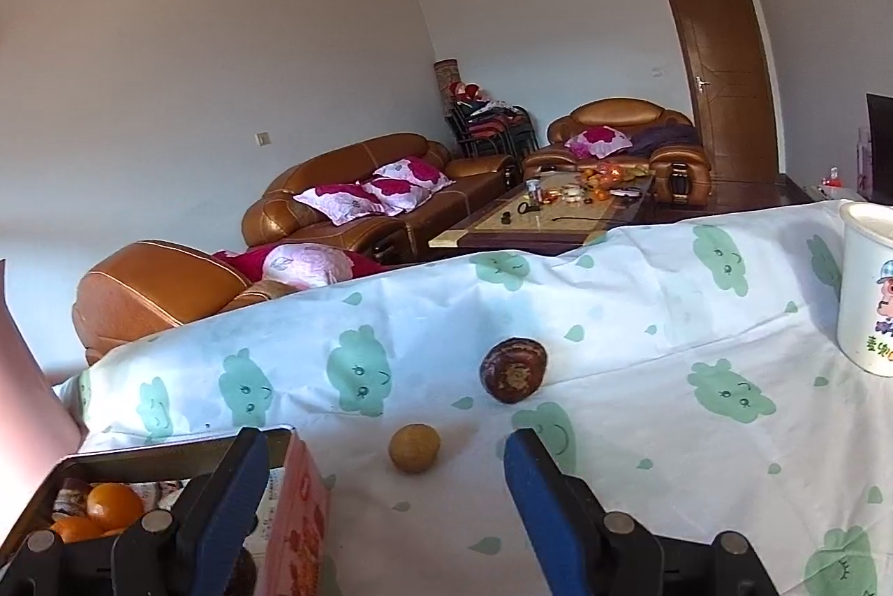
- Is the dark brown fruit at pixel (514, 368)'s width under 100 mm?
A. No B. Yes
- B. Yes
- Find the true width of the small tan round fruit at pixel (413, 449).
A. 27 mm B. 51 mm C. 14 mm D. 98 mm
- A. 27 mm
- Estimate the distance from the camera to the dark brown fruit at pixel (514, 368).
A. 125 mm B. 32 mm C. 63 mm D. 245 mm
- D. 245 mm
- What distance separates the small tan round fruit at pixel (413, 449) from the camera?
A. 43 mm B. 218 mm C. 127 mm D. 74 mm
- B. 218 mm
